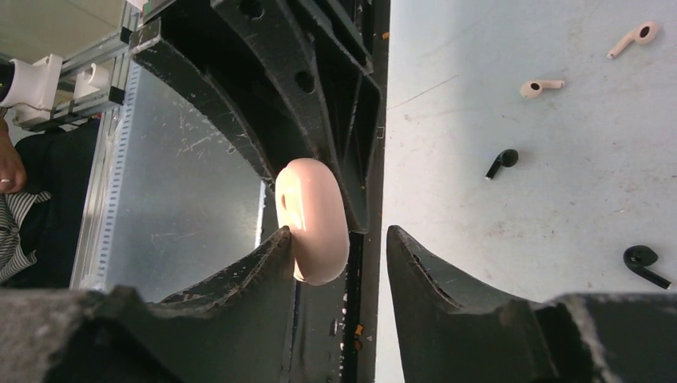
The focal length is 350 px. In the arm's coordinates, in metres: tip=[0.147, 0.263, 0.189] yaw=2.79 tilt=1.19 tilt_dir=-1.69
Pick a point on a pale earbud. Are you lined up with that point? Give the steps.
Pale earbud: pixel (309, 199)
Spot straight below the gripper: (444, 255)
Error right in the image ≈ -0.005 m
Error up in the image ≈ 0.013 m
Image right, in the arm's axes = (cos(yaw), sin(yaw)) = (cos(2.79), sin(2.79)) = (-0.939, 0.344)
Image up, in the arm's axes = (-sin(yaw), cos(yaw)) = (-0.344, -0.939)
Move = error right × image right + error up × image up = -0.005 × (-0.939, 0.344) + 0.013 × (-0.344, -0.939) = (0.000, -0.014) m
Goal = tip + move = (0.147, 0.263) + (0.000, -0.014) = (0.147, 0.249) m
Length of the move = √(0.000² + (-0.014)²) = 0.014 m
Lined up (within 0.02 m)? 0.014 < 0.02, so yes
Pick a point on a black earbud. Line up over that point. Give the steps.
Black earbud: pixel (508, 155)
Spot straight below the gripper: (444, 255)
Error right in the image ≈ 0.062 m
Error up in the image ≈ 0.079 m
Image right, in the arm's axes = (cos(yaw), sin(yaw)) = (cos(2.79), sin(2.79)) = (-0.939, 0.344)
Image up, in the arm's axes = (-sin(yaw), cos(yaw)) = (-0.344, -0.939)
Move = error right × image right + error up × image up = 0.062 × (-0.939, 0.344) + 0.079 × (-0.344, -0.939) = (-0.085, -0.053) m
Goal = tip + move = (0.147, 0.263) + (-0.085, -0.053) = (0.062, 0.210) m
Length of the move = √((-0.085)² + (-0.053)²) = 0.100 m
Lined up before moving (within 0.02 m)? 0.100 ≥ 0.02, so no
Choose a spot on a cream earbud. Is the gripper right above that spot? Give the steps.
Cream earbud: pixel (532, 88)
Spot straight below the gripper: (444, 255)
Error right in the image ≈ 0.086 m
Error up in the image ≈ 0.135 m
Image right, in the arm's axes = (cos(yaw), sin(yaw)) = (cos(2.79), sin(2.79)) = (-0.939, 0.344)
Image up, in the arm's axes = (-sin(yaw), cos(yaw)) = (-0.344, -0.939)
Move = error right × image right + error up × image up = 0.086 × (-0.939, 0.344) + 0.135 × (-0.344, -0.939) = (-0.127, -0.097) m
Goal = tip + move = (0.147, 0.263) + (-0.127, -0.097) = (0.020, 0.166) m
Length of the move = √((-0.127)² + (-0.097)²) = 0.160 m
Lined up (within 0.02 m)? 0.160 ≥ 0.02, so no
